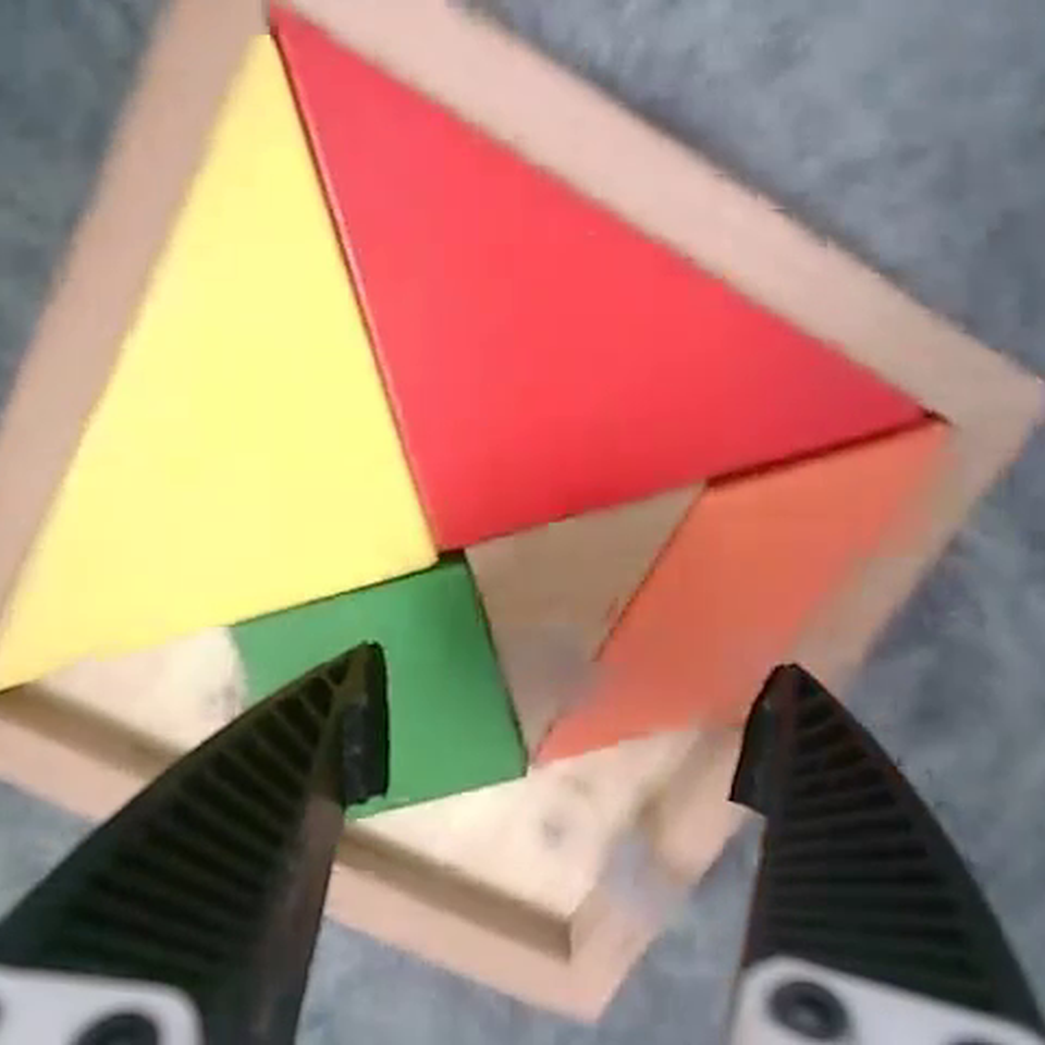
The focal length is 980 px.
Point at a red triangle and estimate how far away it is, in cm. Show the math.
Location: (571, 371)
Endpoints: (422, 495), (601, 209)
Size in the image = sqrt((601 - 422)^2 + (495 - 209)^2) = 337 px
Actual size: about 4.3 cm
Depth = focal length * actual size / size in the image = 980 * 4.3 / 337 = 12.5 cm
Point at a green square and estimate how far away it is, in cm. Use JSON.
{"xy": [456, 741], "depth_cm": 14.5}
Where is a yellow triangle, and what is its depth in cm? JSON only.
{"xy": [238, 488], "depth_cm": 13.1}
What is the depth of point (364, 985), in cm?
17.0
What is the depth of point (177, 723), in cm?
15.1
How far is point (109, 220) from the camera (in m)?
0.120
